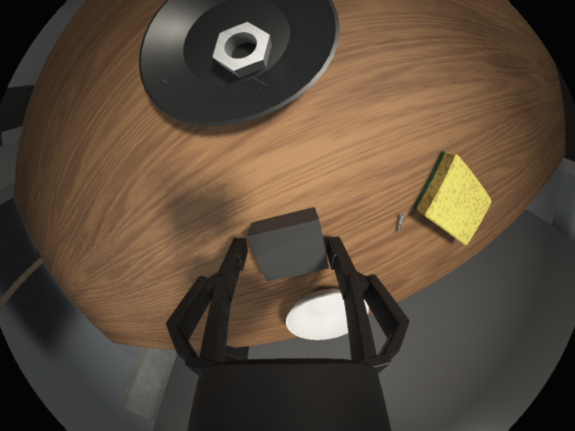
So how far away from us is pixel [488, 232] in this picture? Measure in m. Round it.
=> Somewhere near 0.19 meters.
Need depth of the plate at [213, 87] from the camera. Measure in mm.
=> 125 millimeters, roughly.
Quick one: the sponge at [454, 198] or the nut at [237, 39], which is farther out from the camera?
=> I'd go with the sponge.
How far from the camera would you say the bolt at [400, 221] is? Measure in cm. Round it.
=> 18 centimeters or so.
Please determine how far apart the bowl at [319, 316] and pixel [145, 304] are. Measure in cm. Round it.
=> Straight line: 30 centimeters.
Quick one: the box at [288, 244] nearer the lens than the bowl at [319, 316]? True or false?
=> True.
